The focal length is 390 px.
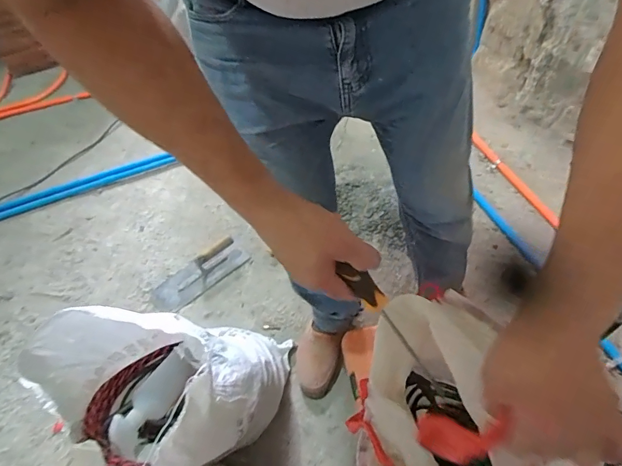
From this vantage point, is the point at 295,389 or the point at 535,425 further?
the point at 295,389

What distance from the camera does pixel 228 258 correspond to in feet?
3.755

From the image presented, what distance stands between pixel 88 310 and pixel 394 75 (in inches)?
21.26

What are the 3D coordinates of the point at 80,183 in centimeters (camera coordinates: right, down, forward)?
(-79.5, -17.1, 135.3)

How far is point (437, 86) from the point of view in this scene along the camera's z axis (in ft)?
1.682

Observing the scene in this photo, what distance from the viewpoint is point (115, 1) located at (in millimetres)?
271

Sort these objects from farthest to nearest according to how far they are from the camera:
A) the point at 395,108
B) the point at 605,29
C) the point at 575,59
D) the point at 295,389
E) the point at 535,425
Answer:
the point at 575,59
the point at 605,29
the point at 295,389
the point at 395,108
the point at 535,425

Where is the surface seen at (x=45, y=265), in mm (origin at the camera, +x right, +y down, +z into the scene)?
(-797, 99, 1177)

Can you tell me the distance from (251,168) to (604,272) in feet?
0.884

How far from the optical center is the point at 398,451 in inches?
17.72

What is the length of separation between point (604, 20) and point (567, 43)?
0.418ft

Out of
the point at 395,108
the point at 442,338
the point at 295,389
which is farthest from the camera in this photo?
the point at 295,389

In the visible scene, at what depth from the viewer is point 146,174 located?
138.9cm

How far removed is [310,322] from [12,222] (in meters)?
1.031

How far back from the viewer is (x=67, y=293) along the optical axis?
3.646 ft

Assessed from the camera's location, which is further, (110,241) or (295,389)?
(110,241)

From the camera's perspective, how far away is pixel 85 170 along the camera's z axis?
1371 mm

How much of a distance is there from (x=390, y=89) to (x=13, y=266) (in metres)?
1.247

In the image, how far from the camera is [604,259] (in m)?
0.268

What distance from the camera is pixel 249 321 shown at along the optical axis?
1011mm

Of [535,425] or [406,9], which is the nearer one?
[535,425]

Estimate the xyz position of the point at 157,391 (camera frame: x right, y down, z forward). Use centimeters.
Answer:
(-28.4, 29.3, 72.4)

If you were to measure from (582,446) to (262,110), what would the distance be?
0.468 metres
